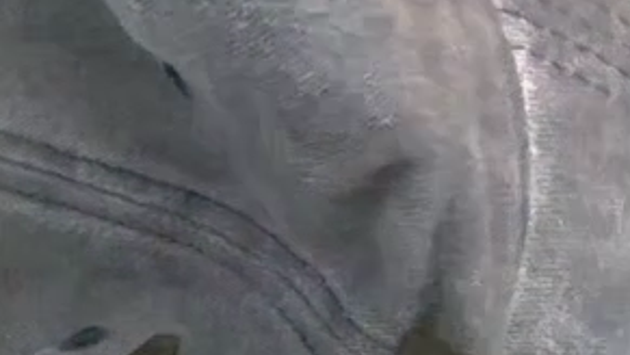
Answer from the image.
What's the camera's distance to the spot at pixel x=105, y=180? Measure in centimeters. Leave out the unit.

12.2

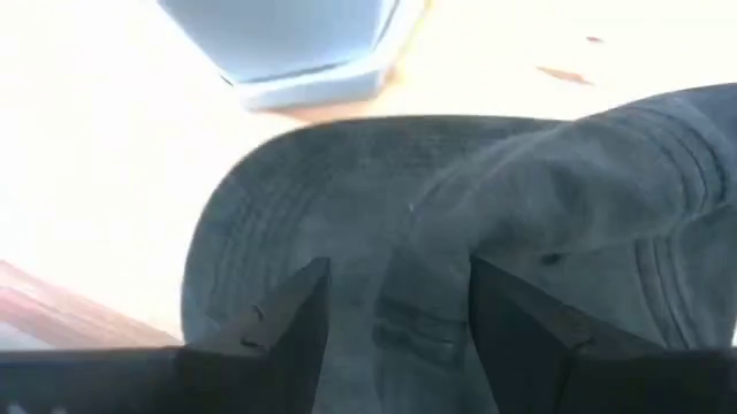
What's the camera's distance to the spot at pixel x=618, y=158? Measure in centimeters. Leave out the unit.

13.1

